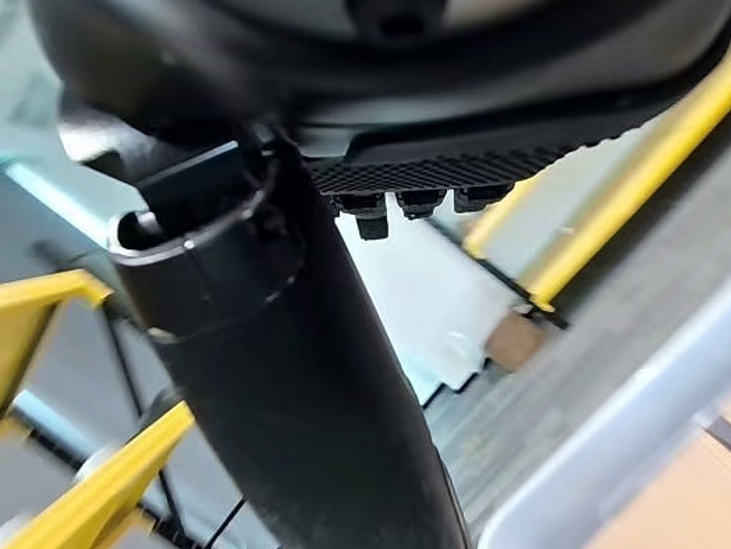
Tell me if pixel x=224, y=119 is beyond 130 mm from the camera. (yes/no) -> no
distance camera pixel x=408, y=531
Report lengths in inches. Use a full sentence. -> Pixel x=408, y=531 lies at roughly 3.1 in from the camera.
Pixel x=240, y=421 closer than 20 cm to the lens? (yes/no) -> yes
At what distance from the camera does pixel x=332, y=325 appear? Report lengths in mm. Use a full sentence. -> Seen from the camera, pixel x=332, y=325 lies at a depth of 63 mm.
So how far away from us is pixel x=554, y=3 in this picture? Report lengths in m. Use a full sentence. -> Relative to the camera, pixel x=554, y=3 sits at a depth of 0.048 m.
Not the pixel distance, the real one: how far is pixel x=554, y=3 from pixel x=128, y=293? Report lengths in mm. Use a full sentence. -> The distance separating pixel x=554, y=3 and pixel x=128, y=293 is roughly 65 mm.
